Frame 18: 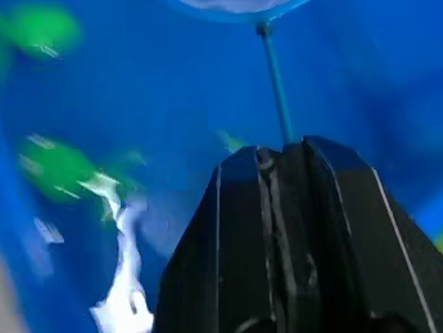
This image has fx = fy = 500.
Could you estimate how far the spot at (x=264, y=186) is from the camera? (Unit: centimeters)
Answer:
7.5
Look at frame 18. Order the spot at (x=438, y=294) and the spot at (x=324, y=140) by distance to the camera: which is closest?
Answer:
spot at (x=438, y=294)
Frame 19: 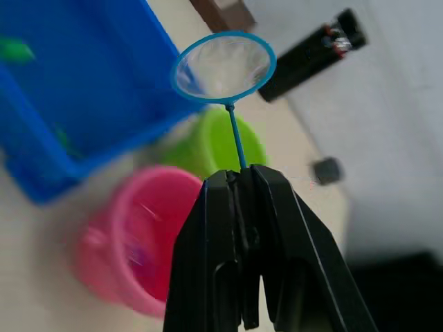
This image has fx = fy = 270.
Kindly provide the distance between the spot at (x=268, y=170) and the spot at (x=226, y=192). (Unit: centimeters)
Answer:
1.9
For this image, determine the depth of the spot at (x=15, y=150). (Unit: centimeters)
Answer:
20.5
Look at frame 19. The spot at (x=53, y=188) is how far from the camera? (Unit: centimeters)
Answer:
21.5
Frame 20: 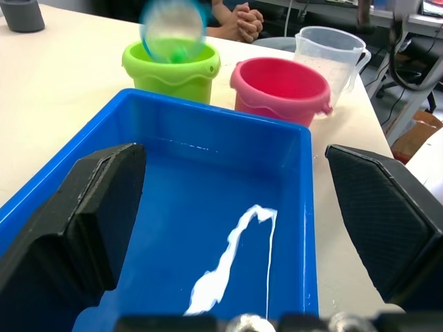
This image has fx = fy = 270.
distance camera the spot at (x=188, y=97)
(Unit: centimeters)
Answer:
32.6
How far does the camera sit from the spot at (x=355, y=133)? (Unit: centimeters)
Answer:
42.3
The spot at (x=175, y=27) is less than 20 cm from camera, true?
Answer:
no
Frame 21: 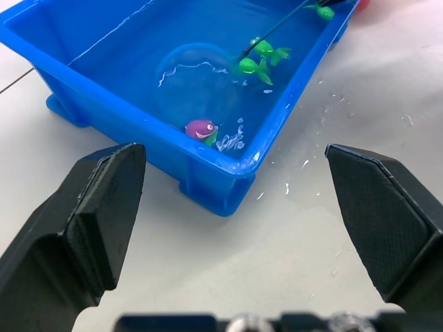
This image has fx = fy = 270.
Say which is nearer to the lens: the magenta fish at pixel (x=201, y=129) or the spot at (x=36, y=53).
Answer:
spot at (x=36, y=53)
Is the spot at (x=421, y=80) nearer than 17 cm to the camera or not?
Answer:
no
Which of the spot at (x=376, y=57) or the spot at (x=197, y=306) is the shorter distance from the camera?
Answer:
spot at (x=197, y=306)
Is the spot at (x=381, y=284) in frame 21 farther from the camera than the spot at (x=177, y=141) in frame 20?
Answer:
no
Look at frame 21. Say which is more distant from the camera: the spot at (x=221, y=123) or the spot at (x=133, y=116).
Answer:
spot at (x=221, y=123)
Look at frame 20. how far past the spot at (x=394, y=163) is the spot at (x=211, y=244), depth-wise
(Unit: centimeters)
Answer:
15.4
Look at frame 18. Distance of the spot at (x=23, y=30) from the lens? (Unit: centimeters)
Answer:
17.7
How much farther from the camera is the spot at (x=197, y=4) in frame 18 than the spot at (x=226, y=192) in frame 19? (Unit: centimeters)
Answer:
12.2
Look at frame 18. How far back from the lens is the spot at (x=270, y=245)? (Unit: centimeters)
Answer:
6.6
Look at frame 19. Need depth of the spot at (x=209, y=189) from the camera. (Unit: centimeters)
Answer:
7.3
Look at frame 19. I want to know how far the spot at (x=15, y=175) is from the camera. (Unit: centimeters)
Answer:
21.6
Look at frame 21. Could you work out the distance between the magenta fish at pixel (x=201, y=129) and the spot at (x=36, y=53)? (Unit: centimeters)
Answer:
11.8
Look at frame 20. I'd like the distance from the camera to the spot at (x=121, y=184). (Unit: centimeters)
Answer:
7.3
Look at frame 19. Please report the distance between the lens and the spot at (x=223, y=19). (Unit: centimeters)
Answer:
56.0
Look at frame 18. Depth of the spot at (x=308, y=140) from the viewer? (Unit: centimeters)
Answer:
8.5
